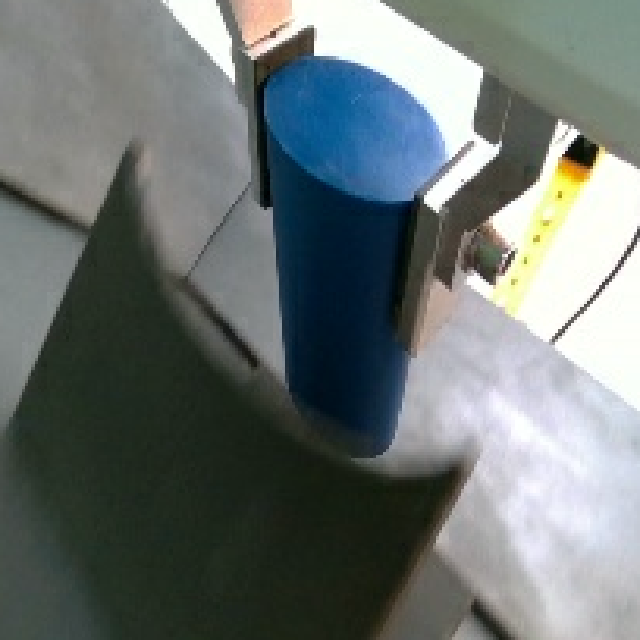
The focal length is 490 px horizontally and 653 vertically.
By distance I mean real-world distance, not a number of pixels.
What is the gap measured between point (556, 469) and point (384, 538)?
29.8cm

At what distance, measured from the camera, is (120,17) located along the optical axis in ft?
1.391

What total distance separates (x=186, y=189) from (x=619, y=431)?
394 mm

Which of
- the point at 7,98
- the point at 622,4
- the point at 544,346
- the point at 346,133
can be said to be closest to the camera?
the point at 622,4

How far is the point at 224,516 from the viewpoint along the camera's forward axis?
106mm

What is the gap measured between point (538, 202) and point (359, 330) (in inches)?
17.25

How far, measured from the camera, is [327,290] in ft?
0.418

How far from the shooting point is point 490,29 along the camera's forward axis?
0.239ft

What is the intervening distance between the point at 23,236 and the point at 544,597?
0.342m

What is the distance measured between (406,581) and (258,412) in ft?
0.132

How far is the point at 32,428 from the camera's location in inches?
5.80

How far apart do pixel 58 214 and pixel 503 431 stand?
0.342 metres

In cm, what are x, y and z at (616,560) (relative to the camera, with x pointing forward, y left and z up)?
(29.9, -18.3, -11.1)

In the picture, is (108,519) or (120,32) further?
(120,32)

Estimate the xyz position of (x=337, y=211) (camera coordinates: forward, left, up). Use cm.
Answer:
(11.4, -0.4, 1.9)

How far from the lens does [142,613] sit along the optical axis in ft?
0.370

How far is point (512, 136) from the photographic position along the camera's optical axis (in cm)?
9.6

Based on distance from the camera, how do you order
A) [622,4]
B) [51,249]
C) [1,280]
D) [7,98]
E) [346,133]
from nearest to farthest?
[622,4] < [346,133] < [1,280] < [51,249] < [7,98]

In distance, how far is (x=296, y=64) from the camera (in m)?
0.136

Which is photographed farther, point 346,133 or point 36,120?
point 36,120

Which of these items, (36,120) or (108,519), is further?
(36,120)

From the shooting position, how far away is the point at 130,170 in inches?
5.75

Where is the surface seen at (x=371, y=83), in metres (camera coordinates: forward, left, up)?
(0.133, -0.014, 0.047)
